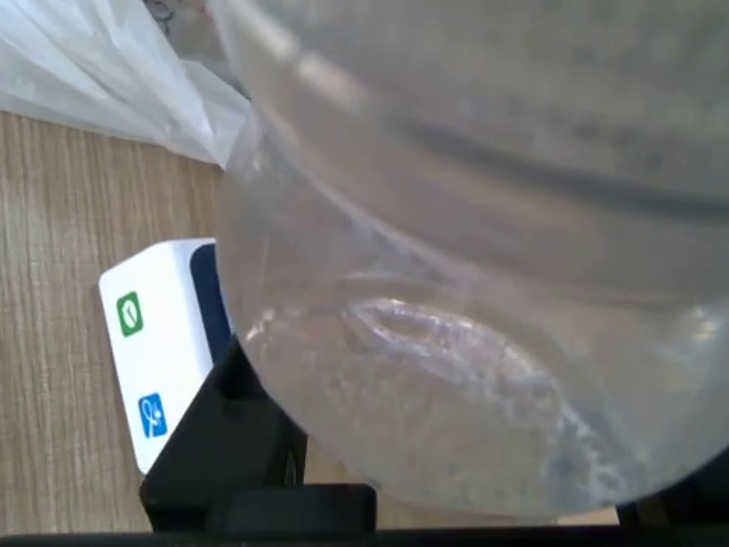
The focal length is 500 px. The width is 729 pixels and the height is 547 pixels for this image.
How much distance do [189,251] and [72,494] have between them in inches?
4.37

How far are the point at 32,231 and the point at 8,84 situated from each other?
0.066 m

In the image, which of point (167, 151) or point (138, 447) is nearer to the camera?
point (138, 447)

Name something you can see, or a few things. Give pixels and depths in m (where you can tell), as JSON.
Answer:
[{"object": "scanner", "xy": [169, 365], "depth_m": 0.213}, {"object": "bottle", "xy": [518, 243]}]

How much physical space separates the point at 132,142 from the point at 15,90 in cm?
5.9

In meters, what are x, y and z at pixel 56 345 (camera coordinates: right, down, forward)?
(-0.134, 0.031, 0.224)

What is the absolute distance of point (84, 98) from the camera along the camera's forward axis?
9.54 inches

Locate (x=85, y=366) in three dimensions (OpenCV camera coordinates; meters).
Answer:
(-0.124, 0.042, 0.229)

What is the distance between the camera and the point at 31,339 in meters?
0.218

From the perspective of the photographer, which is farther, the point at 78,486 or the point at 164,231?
the point at 164,231

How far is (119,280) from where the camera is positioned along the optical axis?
0.755ft

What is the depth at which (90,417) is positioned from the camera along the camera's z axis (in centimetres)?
22.5

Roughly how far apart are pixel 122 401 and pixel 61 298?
54 millimetres

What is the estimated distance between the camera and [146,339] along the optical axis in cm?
22.0

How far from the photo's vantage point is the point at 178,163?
0.973ft

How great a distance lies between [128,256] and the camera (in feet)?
0.851

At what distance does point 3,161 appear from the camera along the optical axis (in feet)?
0.759
